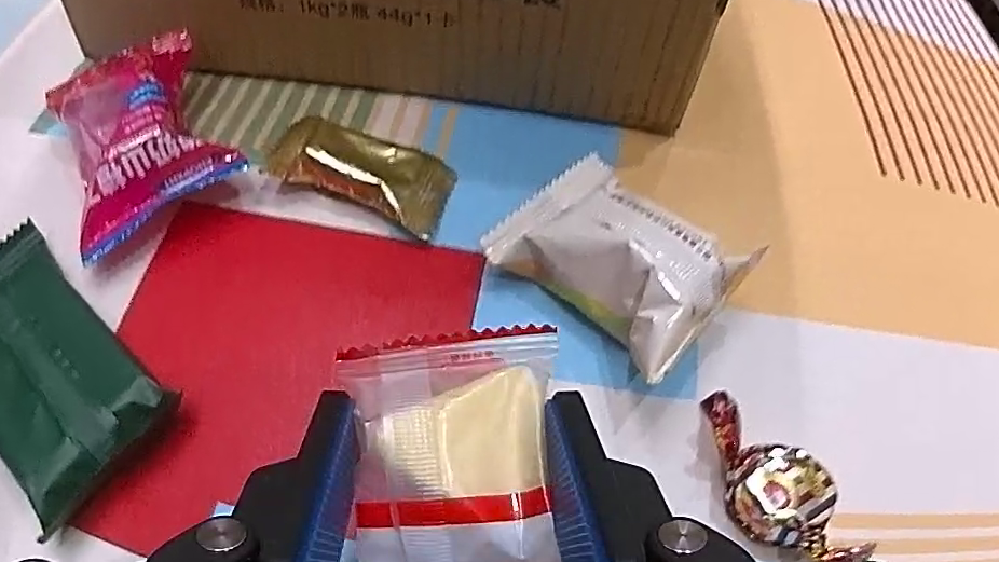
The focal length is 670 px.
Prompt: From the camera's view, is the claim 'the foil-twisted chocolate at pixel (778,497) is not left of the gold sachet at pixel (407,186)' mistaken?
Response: No

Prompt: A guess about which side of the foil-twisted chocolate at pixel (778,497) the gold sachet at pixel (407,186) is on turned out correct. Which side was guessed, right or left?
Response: Left

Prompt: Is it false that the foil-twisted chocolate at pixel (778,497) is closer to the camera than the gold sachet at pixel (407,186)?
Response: No

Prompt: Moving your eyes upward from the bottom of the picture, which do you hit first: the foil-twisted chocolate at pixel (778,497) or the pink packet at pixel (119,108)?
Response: The foil-twisted chocolate

